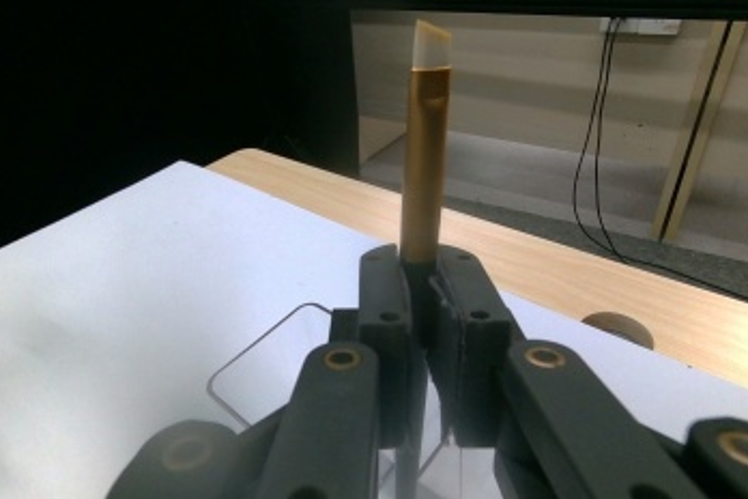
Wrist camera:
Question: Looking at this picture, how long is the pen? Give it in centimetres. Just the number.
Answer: 4.6

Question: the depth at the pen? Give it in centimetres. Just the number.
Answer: 9.0

